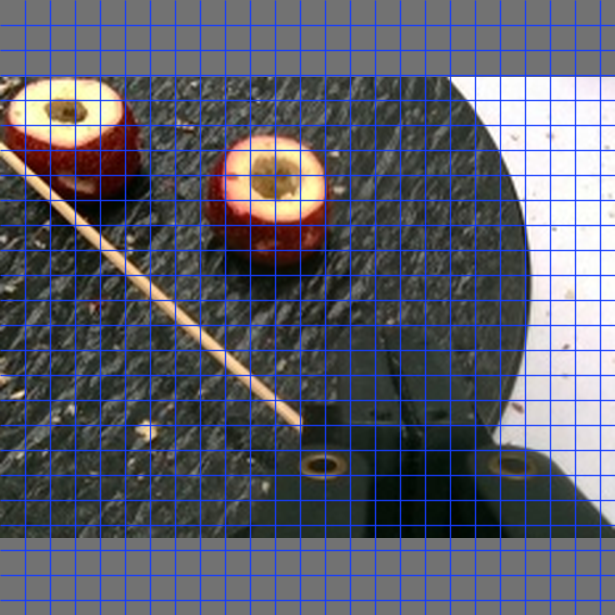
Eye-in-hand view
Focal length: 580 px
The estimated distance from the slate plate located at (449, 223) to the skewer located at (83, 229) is 4 inches.
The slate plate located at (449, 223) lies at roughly 6 inches from the camera.
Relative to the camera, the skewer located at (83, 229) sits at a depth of 6 inches.
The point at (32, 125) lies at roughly 6 inches from the camera.
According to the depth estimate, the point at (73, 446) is 5 inches from the camera.
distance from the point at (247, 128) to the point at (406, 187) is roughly 2 inches
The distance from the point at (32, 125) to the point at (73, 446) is 3 inches.
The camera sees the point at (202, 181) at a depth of 6 inches.
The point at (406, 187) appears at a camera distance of 6 inches.
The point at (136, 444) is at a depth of 5 inches.
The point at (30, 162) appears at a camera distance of 6 inches.
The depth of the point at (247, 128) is 7 inches.
